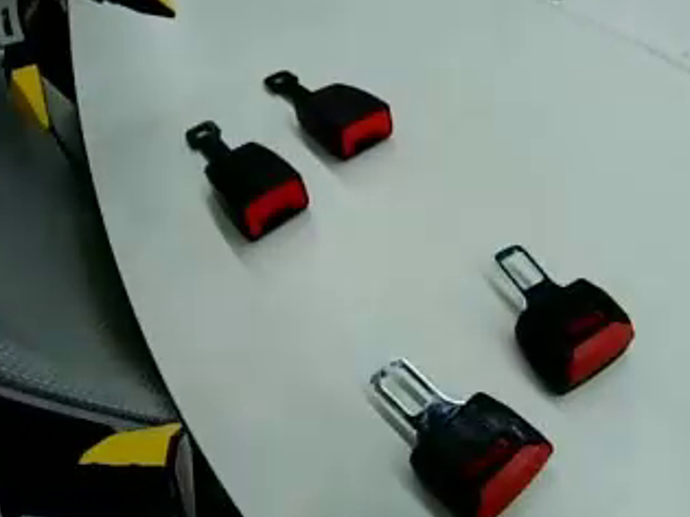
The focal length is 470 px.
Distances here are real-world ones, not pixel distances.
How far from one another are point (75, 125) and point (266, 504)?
0.560 m

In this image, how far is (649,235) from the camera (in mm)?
294

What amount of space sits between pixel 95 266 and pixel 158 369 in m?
0.133

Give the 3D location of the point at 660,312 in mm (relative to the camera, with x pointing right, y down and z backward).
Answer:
(201, 37, -248)

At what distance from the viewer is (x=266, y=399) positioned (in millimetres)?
258

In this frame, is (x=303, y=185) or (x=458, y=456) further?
(x=303, y=185)

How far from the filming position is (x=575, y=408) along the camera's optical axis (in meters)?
0.220

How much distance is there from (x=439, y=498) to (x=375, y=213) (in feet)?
0.695

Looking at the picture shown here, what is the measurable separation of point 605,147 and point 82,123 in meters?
0.635

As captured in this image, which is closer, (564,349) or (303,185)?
(564,349)

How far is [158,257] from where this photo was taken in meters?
0.353

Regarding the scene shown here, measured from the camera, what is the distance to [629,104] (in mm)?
425

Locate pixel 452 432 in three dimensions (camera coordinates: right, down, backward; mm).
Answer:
(47, 82, -202)

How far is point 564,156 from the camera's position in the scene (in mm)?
370

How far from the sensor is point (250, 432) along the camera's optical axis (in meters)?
0.245

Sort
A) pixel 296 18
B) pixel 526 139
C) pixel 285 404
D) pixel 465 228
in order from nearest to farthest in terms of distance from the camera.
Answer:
pixel 285 404, pixel 465 228, pixel 526 139, pixel 296 18

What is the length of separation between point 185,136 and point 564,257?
0.395 meters

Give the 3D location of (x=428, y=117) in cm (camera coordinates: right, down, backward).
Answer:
(7.9, -13.9, -43.8)

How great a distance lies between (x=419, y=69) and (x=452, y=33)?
0.126 meters

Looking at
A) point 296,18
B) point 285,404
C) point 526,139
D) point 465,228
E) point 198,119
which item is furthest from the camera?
point 296,18

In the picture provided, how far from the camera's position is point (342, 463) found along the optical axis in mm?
226

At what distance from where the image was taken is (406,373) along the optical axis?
0.256m

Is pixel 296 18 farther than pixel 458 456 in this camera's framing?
Yes
